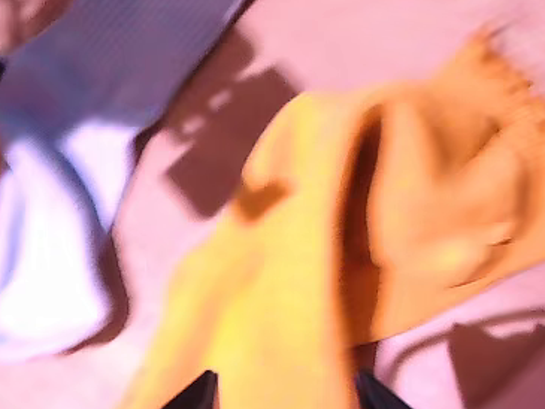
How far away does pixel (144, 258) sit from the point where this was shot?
28.5cm
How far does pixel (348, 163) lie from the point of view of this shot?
23.7cm
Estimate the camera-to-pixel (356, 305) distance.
24.8cm
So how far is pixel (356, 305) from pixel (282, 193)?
4.9cm
